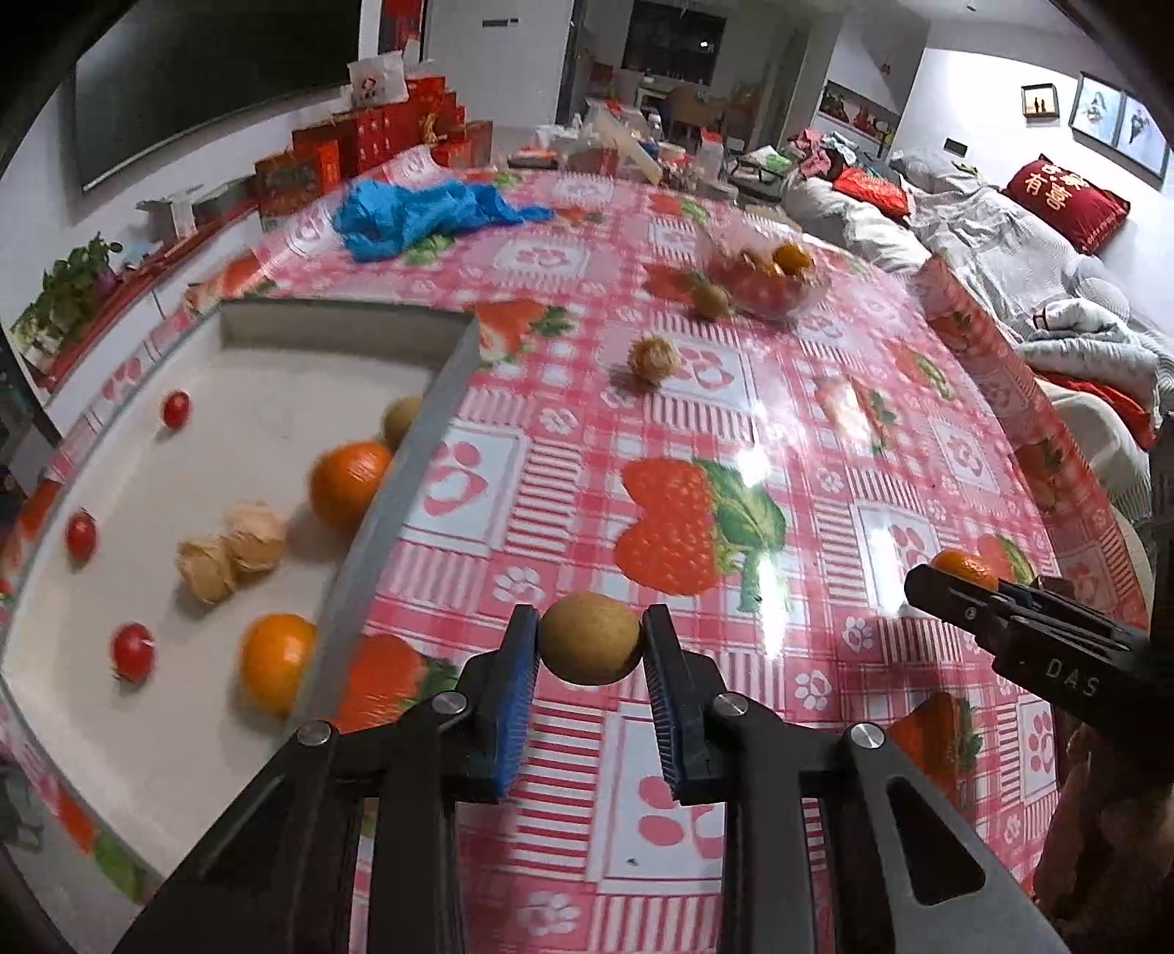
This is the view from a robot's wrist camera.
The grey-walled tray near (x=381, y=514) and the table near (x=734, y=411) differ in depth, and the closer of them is the grey-walled tray.
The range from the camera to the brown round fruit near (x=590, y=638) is ten centimetres.
